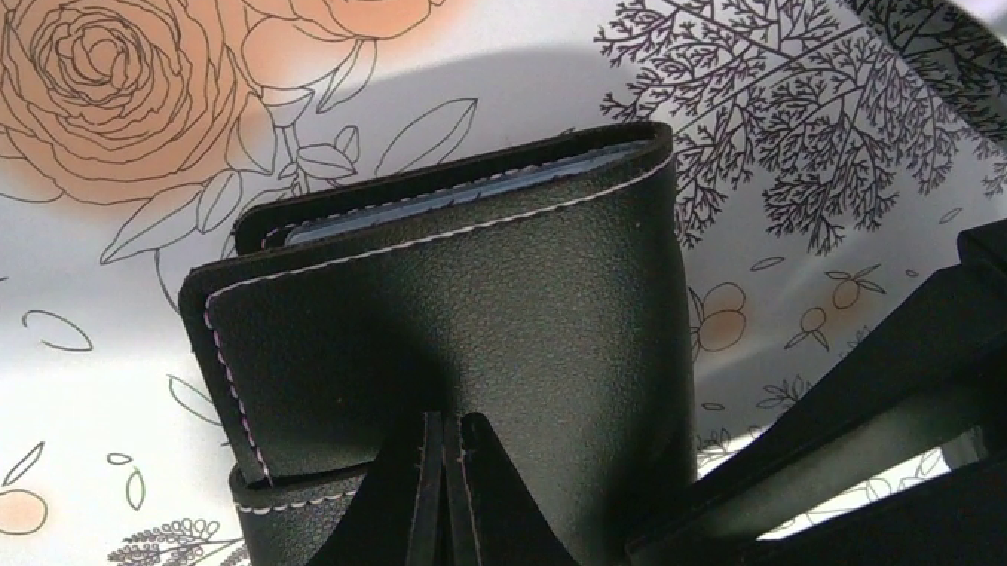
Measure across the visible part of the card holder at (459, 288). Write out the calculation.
Real size ≈ 7.9 cm
Opposite edges: (208, 383), (687, 340)
Apparent size = √((687 - 208)² + (383 - 340)²) = 481 px
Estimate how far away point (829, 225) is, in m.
0.130
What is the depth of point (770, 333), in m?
0.134
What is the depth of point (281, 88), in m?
0.098
